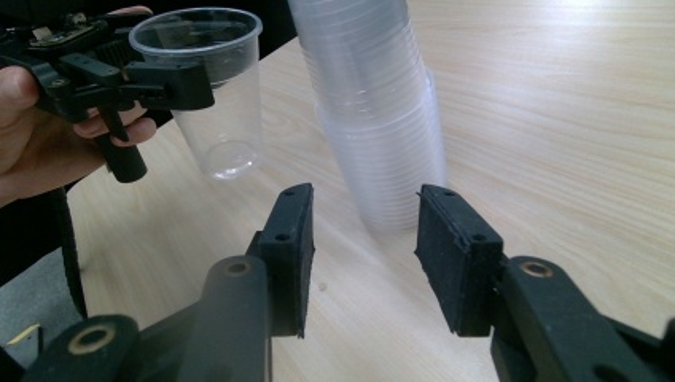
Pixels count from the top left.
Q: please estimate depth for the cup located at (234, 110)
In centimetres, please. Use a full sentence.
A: The z-distance from the camera to the cup located at (234, 110) is 20.6 cm.
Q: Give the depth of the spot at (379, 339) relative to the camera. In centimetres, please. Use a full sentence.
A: The spot at (379, 339) lies at roughly 19.6 cm from the camera.
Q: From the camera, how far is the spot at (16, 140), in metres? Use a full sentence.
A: The camera sees the spot at (16, 140) at a depth of 0.222 m.
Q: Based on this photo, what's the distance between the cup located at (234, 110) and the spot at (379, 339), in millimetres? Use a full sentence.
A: The distance from the cup located at (234, 110) to the spot at (379, 339) is 158 mm.
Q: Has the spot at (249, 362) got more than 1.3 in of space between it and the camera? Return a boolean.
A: true
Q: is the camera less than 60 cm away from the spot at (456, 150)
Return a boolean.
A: true
